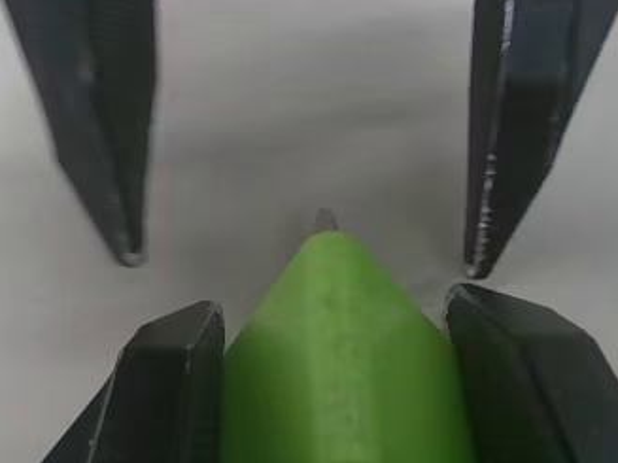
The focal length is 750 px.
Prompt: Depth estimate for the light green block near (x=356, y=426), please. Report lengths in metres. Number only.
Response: 0.073

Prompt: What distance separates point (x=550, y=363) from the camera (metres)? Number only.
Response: 0.069

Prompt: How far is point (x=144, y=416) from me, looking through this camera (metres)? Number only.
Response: 0.065

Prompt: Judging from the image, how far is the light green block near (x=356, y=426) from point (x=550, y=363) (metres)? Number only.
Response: 0.019

